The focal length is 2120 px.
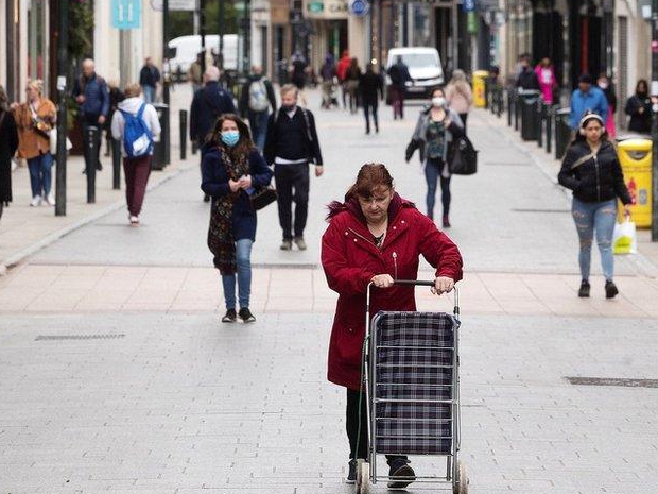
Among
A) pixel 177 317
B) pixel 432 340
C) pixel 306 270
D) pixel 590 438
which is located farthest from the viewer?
pixel 306 270

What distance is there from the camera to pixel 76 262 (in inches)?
824

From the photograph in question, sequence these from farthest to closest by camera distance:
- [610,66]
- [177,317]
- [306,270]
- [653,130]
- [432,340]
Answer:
[610,66], [653,130], [306,270], [177,317], [432,340]

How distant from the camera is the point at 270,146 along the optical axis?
22631mm

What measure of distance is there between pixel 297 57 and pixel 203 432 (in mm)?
64799

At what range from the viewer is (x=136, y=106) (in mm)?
26102

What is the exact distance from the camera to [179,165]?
3856 cm

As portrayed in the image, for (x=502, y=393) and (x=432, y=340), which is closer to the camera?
(x=432, y=340)

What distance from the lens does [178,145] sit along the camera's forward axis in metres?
48.3

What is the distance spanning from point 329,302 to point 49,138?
33.7 ft

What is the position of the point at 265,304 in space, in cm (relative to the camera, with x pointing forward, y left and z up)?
(1781, 53, -48)

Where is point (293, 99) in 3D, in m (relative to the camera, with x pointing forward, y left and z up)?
(22.79, 0.38, 1.58)

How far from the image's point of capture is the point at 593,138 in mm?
18400

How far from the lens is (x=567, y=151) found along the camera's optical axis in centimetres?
1880

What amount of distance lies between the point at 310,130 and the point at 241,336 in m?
7.15

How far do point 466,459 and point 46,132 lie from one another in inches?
688

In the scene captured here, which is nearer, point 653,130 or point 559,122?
point 653,130

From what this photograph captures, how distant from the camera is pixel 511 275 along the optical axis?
20.4m

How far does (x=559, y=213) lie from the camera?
28354 mm

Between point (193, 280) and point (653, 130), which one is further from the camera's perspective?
point (653, 130)

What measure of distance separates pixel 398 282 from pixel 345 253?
455 millimetres

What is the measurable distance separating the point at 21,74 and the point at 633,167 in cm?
1694

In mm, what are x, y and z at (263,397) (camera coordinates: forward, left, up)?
(12674, 389, -898)
